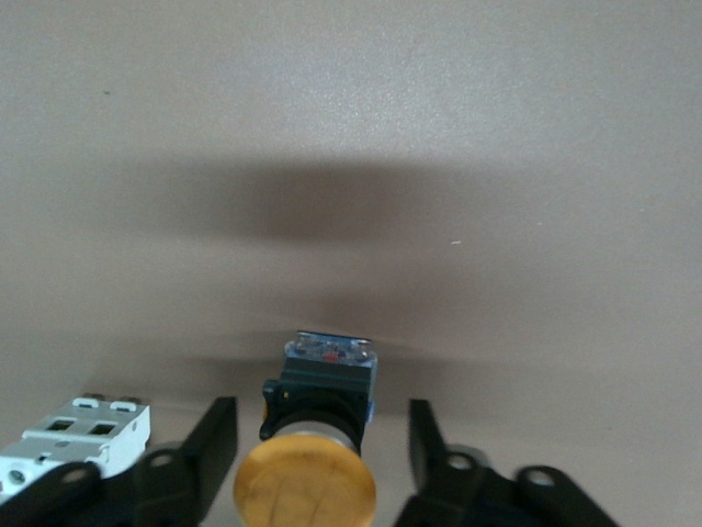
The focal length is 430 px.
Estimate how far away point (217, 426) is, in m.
0.136
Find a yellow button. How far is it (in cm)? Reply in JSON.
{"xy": [296, 480], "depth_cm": 10.9}
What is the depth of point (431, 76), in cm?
15.6
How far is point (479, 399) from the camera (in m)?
0.187
